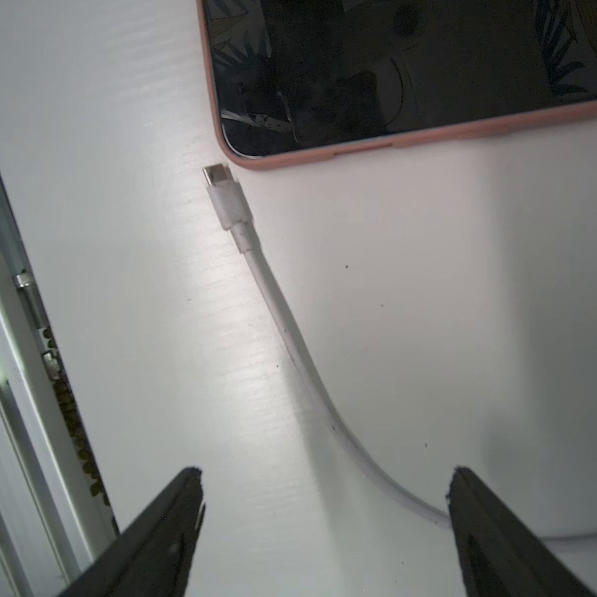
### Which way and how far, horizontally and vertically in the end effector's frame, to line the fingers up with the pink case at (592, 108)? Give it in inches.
The gripper should go 3.4 inches right and 3.5 inches up.

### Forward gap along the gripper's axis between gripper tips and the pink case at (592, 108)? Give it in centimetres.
Looks like 6.0 centimetres.

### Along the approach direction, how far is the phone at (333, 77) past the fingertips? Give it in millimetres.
Looks like 72 millimetres.

